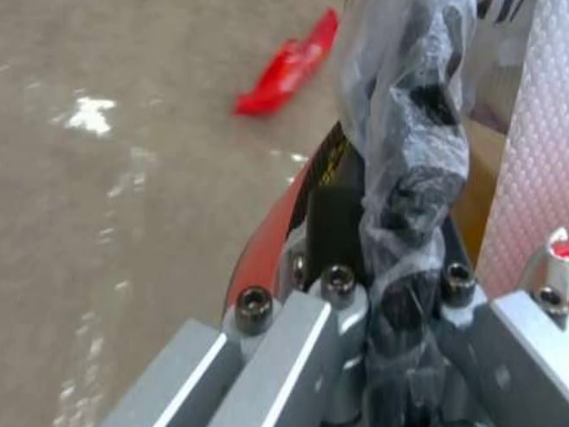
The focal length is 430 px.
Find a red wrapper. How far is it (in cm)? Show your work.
Location: (289, 65)
Edge pixels: (275, 53), (308, 80)
Size in pixels = sqrt((308 - 275)**2 + (80 - 53)**2) = 43 px
Physical size ~ 5.9 cm
Distance from the camera = focal length * physical size / size in pixels = 430 * 5.9 / 43 = 59.0 cm
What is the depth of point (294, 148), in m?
0.589
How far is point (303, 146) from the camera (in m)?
0.596
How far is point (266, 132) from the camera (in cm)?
58.0
